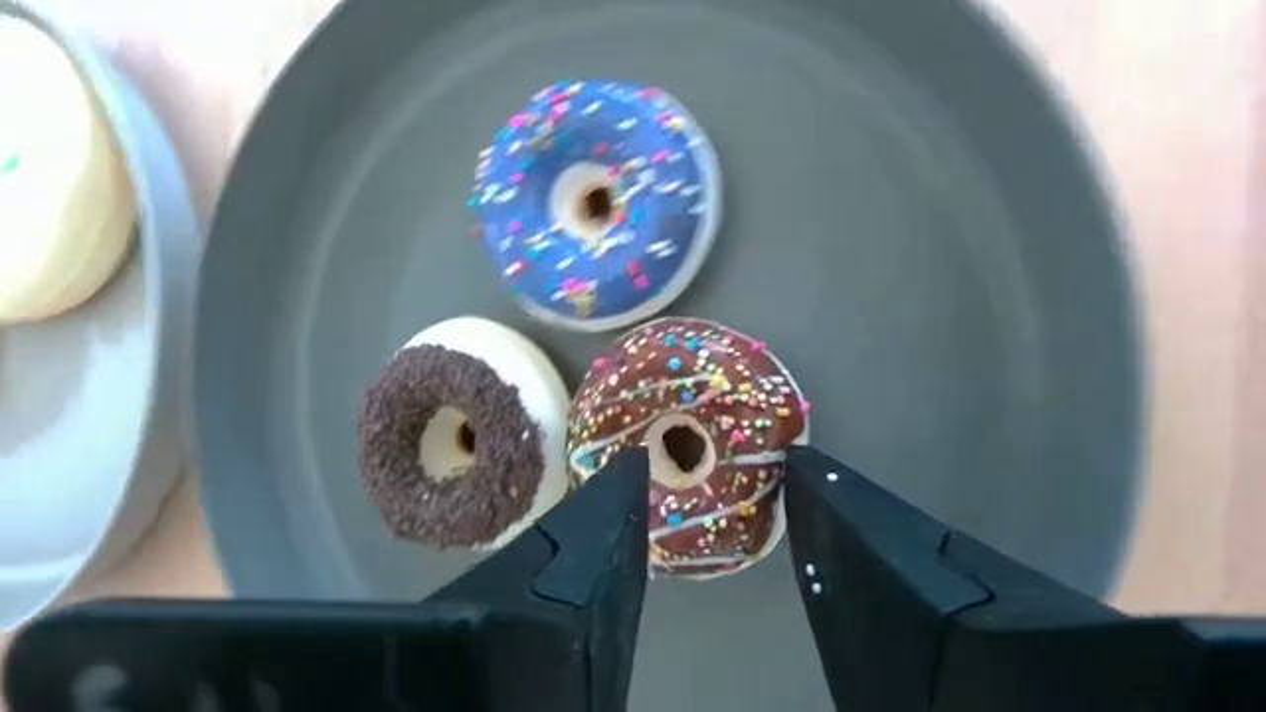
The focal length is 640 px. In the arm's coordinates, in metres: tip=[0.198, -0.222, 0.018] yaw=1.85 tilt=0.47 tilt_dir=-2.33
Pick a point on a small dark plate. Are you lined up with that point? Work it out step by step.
Small dark plate: at (950, 297)
Where the gripper would land: (698, 476)
Offset right in the picture ≈ 0.047 m
Offset up in the picture ≈ 0.033 m
Picture right, in the arm's axes = (cos(yaw), sin(yaw)) = (cos(1.85), sin(1.85)) = (-0.276, 0.961)
Picture up, in the arm's axes = (-sin(yaw), cos(yaw)) = (-0.961, -0.276)
Move = offset right * picture right + offset up * picture up = 0.047 * (-0.276, 0.961) + 0.033 * (-0.961, -0.276) = (-0.045, 0.036) m
Target = tip + move = (0.198, -0.222) + (-0.045, 0.036) = (0.153, -0.186) m
Distance to move = sqrt((-0.045)^2 + 0.036^2) = 0.058 m
Lined up (within 0.02 m)? 0.058 >= 0.02, so no
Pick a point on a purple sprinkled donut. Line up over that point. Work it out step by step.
Purple sprinkled donut: at (594, 198)
Where the gripper would land: (698, 476)
Offset right in the picture ≈ -0.021 m
Offset up in the picture ≈ 0.053 m
Picture right, in the arm's axes = (cos(yaw), sin(yaw)) = (cos(1.85), sin(1.85)) = (-0.276, 0.961)
Picture up, in the arm's axes = (-sin(yaw), cos(yaw)) = (-0.961, -0.276)
Move = offset right * picture right + offset up * picture up = -0.021 * (-0.276, 0.961) + 0.053 * (-0.961, -0.276) = (-0.045, -0.035) m
Target = tip + move = (0.198, -0.222) + (-0.045, -0.035) = (0.153, -0.257) m
Distance to move = sqrt((-0.045)^2 + (-0.035)^2) = 0.057 m
Lined up already (within 0.02 m)? 0.057 >= 0.02, so no
